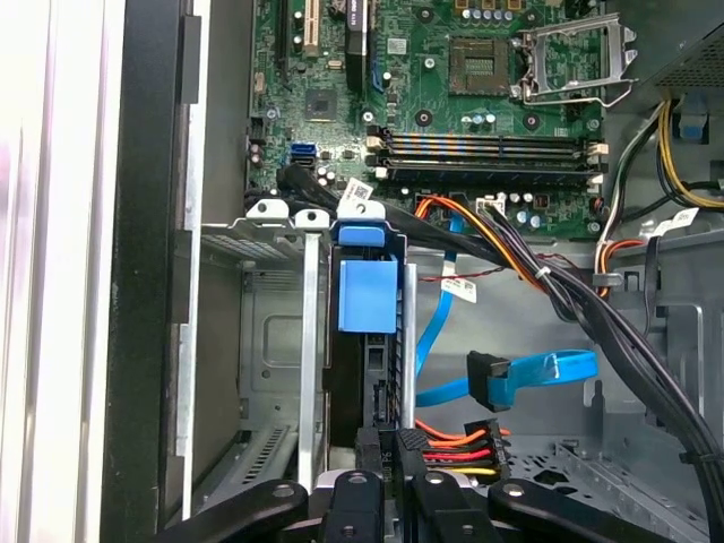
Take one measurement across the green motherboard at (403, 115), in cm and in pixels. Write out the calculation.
Real size ≈ 24.2 cm
Edge pixels: (253, 112), (601, 120)
Size in the image = √((601 - 253)² + (120 - 112)²) = 348 px
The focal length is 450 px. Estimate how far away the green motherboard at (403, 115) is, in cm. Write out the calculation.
Distance = focal length · real size / size in the image = 450 · 24.2 / 348 = 31.3 cm
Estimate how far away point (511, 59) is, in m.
0.311
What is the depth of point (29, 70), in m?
0.328
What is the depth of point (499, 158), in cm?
30.4
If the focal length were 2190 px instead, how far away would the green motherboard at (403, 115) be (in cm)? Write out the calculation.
Distance = focal length · real size / size in the image = 2190 · 24.2 / 348 = 152.3 cm
